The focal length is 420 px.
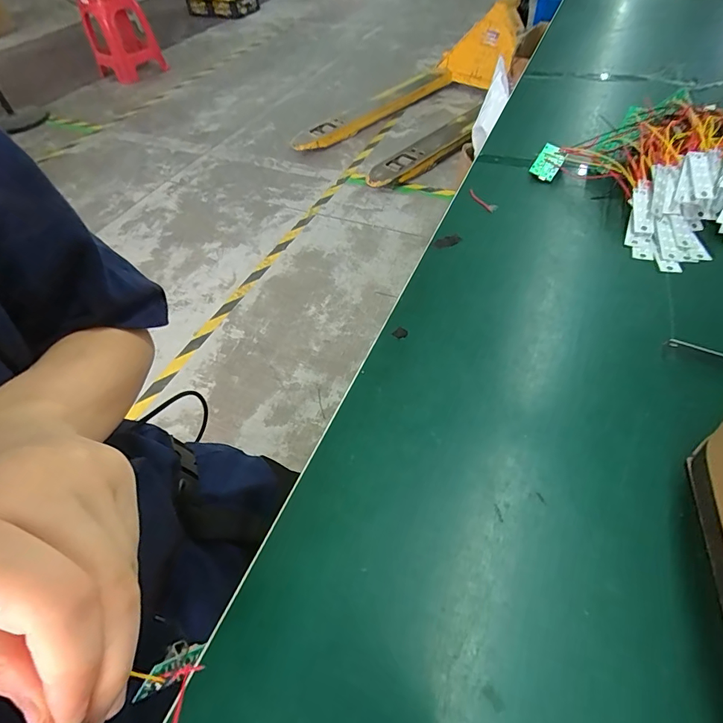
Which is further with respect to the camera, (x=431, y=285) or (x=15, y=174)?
(x=431, y=285)

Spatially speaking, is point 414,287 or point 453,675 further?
point 414,287

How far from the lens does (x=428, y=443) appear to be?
0.875ft

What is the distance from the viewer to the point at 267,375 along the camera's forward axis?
4.134 ft

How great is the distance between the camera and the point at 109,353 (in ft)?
0.897

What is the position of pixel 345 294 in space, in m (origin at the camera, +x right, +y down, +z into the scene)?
(-0.057, -0.238, 1.490)

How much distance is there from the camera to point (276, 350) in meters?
1.330

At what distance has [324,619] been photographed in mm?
212

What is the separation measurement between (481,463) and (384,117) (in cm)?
269.0

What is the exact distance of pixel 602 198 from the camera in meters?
0.417

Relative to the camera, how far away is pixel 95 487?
133mm

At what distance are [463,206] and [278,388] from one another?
0.918 meters

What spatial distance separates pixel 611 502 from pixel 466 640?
0.365 ft

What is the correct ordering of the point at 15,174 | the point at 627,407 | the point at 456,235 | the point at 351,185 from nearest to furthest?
the point at 15,174 → the point at 627,407 → the point at 456,235 → the point at 351,185

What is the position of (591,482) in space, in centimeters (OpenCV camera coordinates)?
(13.3, 7.0, 24.3)

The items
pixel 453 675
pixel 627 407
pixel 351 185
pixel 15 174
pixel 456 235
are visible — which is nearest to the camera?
pixel 453 675

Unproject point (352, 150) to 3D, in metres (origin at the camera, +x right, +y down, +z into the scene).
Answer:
(-0.052, -1.173, 2.323)

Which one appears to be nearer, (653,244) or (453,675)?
(453,675)

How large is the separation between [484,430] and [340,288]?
1293 millimetres

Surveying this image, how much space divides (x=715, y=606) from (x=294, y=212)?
6.293 feet

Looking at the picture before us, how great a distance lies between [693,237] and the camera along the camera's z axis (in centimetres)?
36.1

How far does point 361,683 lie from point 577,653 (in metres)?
0.100

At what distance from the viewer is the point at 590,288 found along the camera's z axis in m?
0.343
